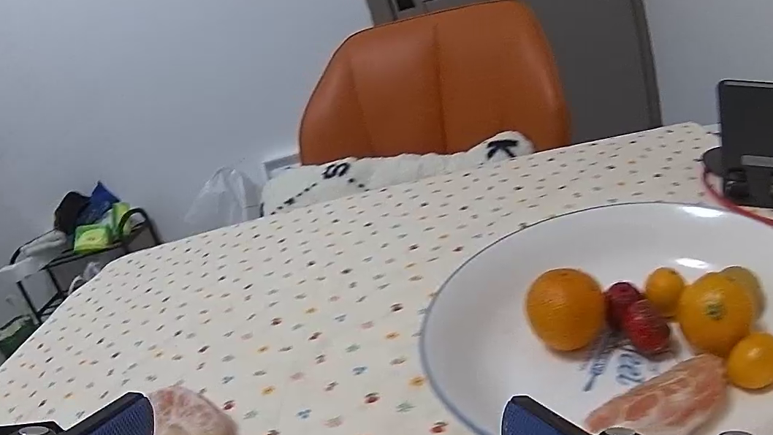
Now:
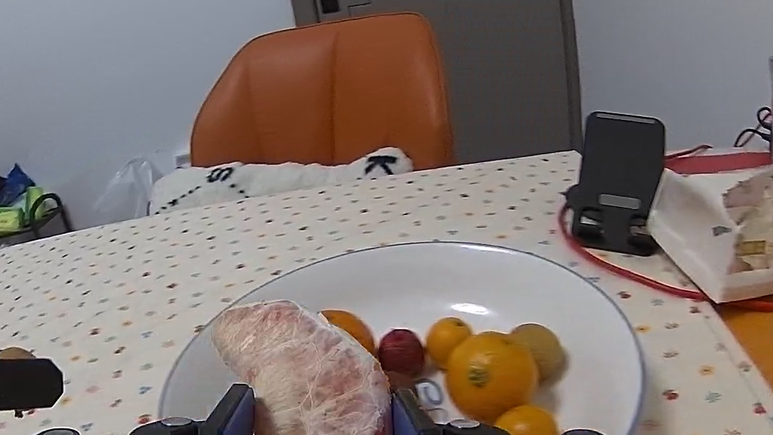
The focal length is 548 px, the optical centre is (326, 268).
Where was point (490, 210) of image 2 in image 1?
[639, 178]
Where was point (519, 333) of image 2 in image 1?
[730, 273]
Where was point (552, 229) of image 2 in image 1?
[701, 192]
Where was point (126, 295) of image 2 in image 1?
[297, 285]
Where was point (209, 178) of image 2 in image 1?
[325, 175]
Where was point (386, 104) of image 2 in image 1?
[496, 91]
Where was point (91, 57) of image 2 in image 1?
[168, 71]
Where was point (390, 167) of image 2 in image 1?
[512, 150]
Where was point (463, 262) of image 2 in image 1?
[656, 220]
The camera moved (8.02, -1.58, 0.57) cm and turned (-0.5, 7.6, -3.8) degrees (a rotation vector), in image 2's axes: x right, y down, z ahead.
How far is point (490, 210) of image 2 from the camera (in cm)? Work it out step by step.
Same point in image 1: (639, 178)
Lens distortion: too large to triangulate
Estimated depth: about 43.4 cm
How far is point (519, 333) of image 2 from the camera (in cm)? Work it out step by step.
Same point in image 1: (730, 273)
Lens distortion: too large to triangulate
Estimated depth: about 23.3 cm
